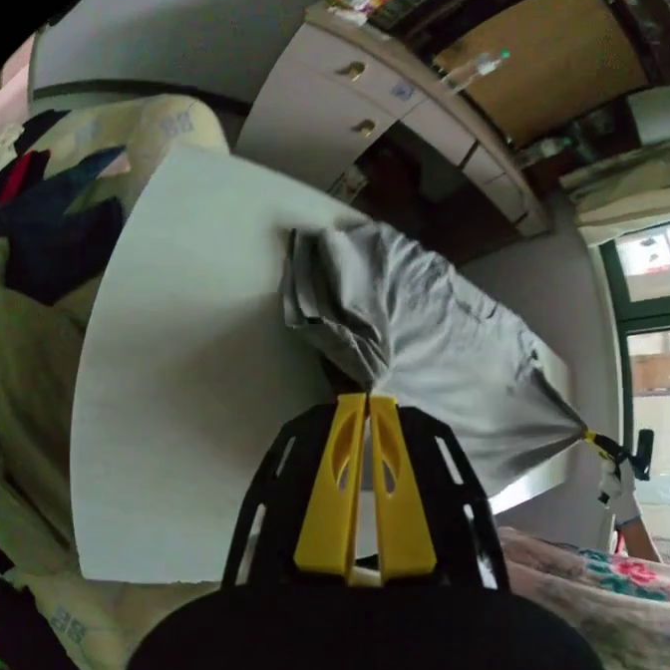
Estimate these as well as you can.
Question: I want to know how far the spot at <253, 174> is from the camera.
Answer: The spot at <253, 174> sits about 42.5cm away.

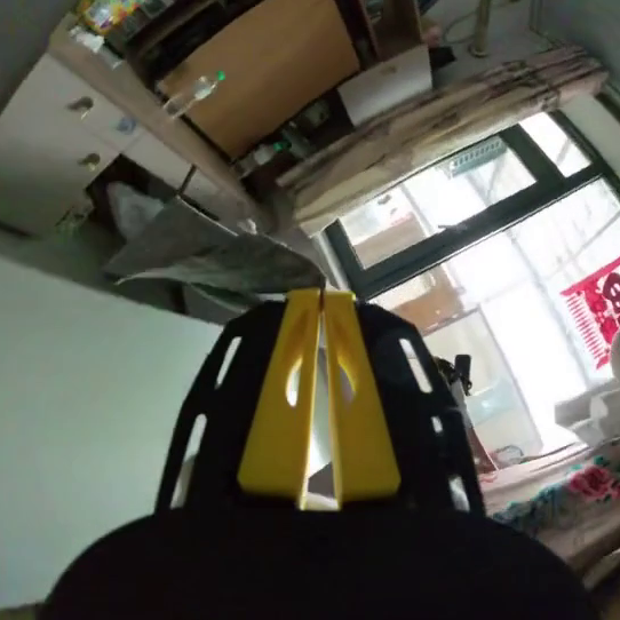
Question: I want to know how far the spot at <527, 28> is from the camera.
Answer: The spot at <527, 28> sits about 157.2cm away.

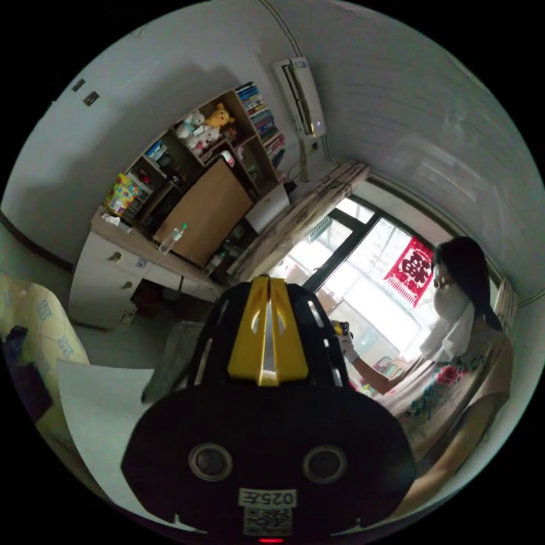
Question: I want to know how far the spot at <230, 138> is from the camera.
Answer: The spot at <230, 138> sits about 117.2cm away.

